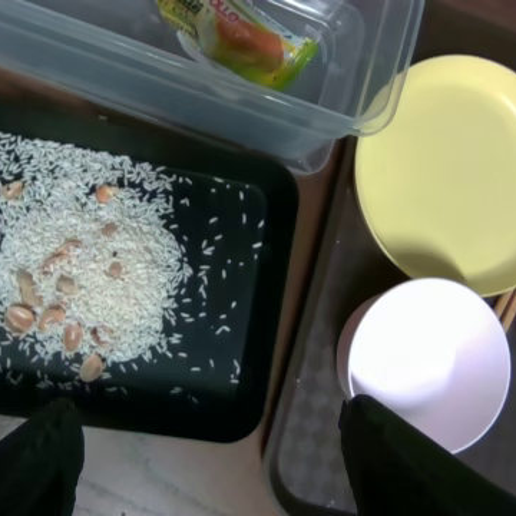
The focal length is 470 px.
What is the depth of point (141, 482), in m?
0.326
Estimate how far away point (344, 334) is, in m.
0.339
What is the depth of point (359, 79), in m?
0.340
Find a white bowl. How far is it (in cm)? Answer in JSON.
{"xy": [422, 344], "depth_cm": 35.7}
